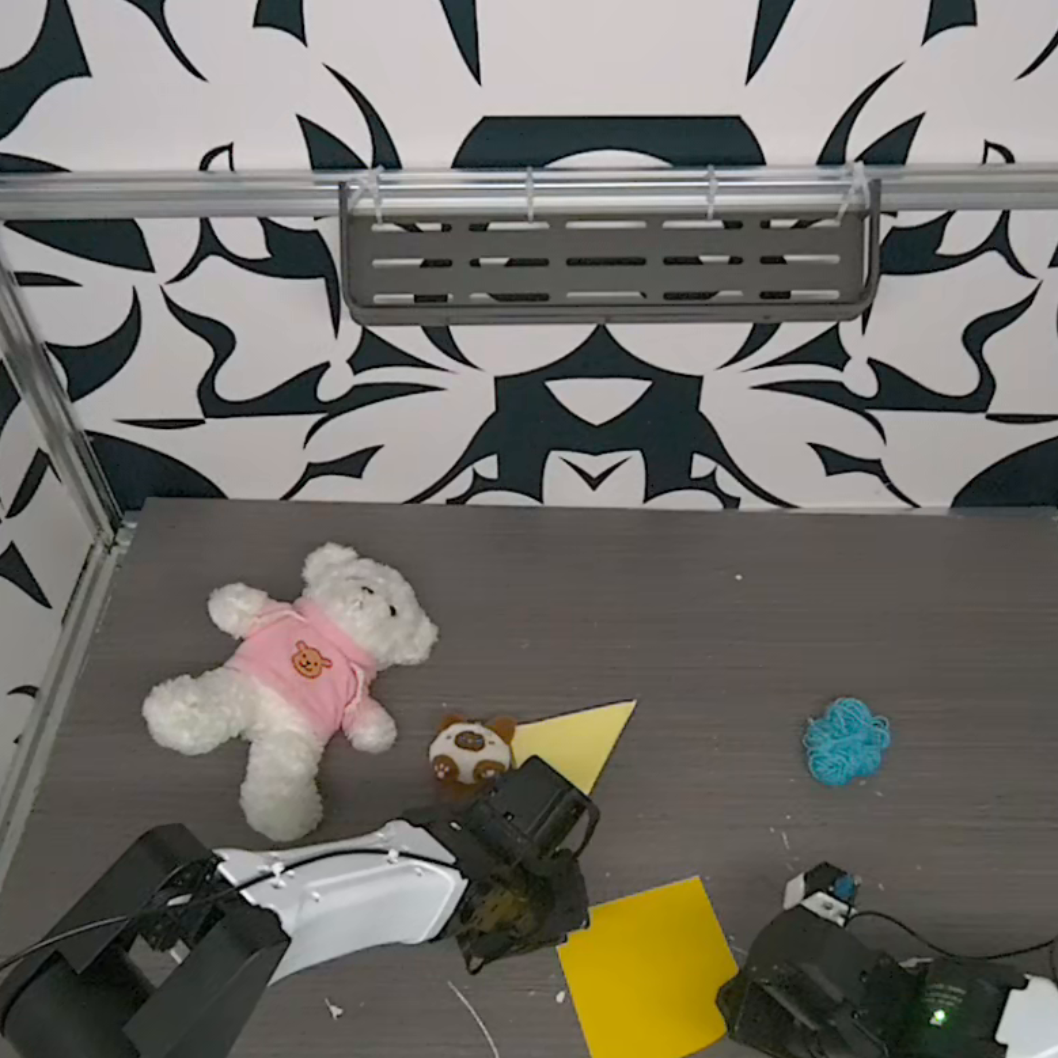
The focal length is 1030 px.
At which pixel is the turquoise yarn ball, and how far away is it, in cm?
(844, 744), 99.9 cm
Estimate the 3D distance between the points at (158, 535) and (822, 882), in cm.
85.5
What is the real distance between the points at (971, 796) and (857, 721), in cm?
12.9
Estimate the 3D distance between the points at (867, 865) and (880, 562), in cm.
43.0
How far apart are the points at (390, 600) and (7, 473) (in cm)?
42.2
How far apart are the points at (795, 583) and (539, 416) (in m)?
0.354
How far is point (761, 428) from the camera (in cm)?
118.2
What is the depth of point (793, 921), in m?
0.690
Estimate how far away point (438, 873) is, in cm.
62.2
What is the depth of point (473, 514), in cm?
124.9
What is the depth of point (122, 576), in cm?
120.1
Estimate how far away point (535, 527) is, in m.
1.251
